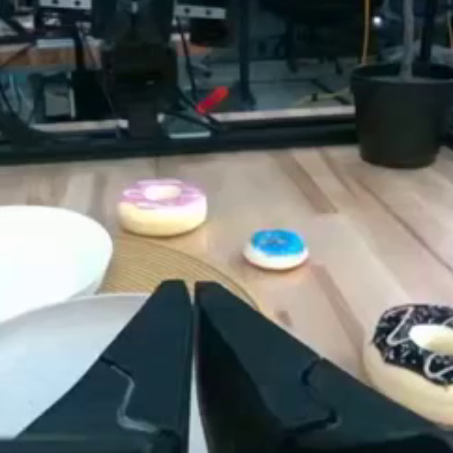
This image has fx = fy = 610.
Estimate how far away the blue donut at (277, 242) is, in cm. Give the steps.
Real size ≈ 4.1 cm
Edges: (251, 242), (304, 242)
Size in pixels = 304 − 251 = 53 px
Depth = focal length × real size ÷ size in pixels = 610 × 4.1 ÷ 53 = 47.2 cm
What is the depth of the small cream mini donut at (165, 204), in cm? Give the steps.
Real size ≈ 7.9 cm
Edges: (118, 208), (206, 208)
Size in pixels = 206 − 118 = 88 px
Depth = focal length × real size ÷ size in pixels = 610 × 7.9 ÷ 88 = 54.8 cm
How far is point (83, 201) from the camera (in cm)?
63.3
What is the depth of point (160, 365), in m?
0.072
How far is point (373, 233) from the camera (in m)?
0.529
